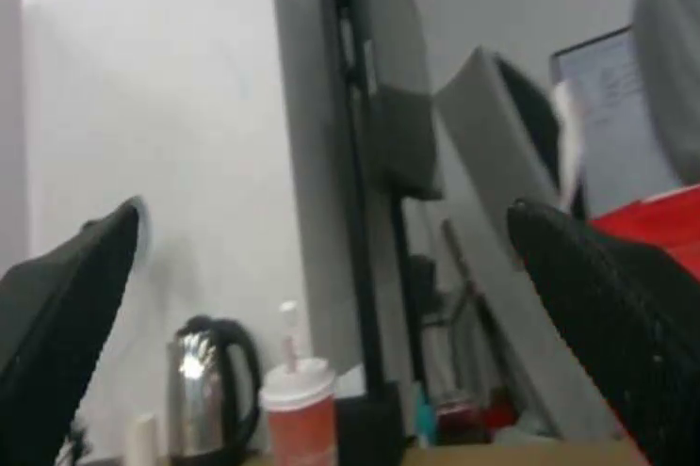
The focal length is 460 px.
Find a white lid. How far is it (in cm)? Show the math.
Position in the image: (288, 390)
Opposite edges: (259, 397), (333, 373)
Apparent span = √((333 − 259)² + (397 − 373)²) = 78 px
True span ≈ 8.5 cm
Depth = focal length × true span / apparent span = 460 × 8.5 / 78 = 50.1 cm
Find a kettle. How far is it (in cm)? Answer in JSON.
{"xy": [209, 437], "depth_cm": 90.7}
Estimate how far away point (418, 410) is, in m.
1.15
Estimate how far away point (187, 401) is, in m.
0.92
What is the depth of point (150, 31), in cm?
121.6
